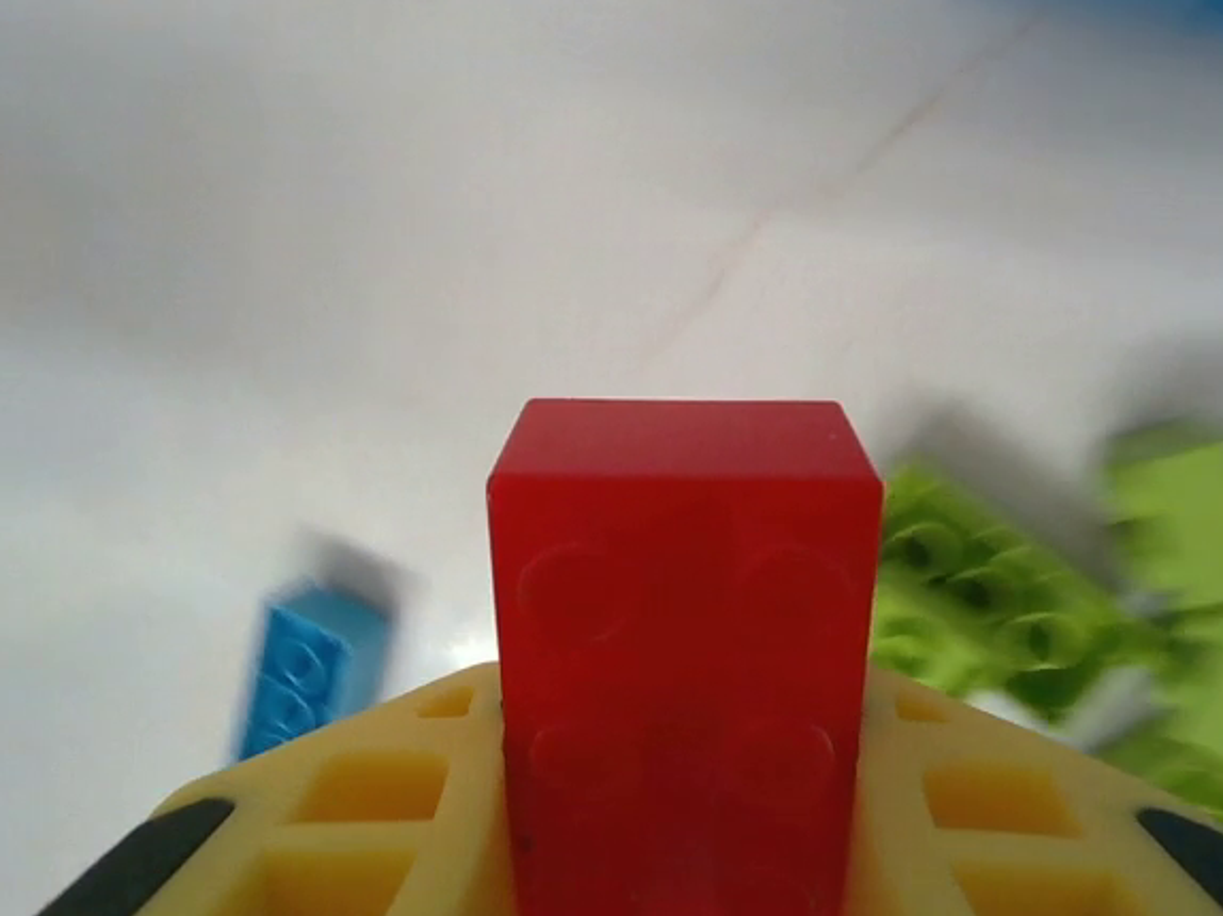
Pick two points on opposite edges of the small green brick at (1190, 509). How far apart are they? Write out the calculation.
Real size ≈ 3.9 cm
Edges: (1169, 425), (1214, 603)
Size in the image = √((1214 - 1169)² + (603 - 425)²) = 184 px
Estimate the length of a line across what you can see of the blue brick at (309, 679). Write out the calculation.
Real size ≈ 3.6 cm
Edges: (257, 668), (378, 694)
Size in the image = √((378 - 257)² + (694 - 668)²) = 124 px
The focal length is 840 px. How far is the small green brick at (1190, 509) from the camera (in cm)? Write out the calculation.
Depth = focal length × real size / size in the image = 840 × 3.9 / 184 = 17.8 cm
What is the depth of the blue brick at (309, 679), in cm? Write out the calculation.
Depth = focal length × real size / size in the image = 840 × 3.6 / 124 = 24.4 cm
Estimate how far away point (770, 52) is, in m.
0.21
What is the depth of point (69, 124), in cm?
27.1
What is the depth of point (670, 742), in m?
0.07
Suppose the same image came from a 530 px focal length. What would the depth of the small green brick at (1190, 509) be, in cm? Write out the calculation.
Depth = focal length × real size / size in the image = 530 × 3.9 / 184 = 11.2 cm
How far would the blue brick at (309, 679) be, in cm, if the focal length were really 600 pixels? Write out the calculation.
Depth = focal length × real size / size in the image = 600 × 3.6 / 124 = 17.4 cm
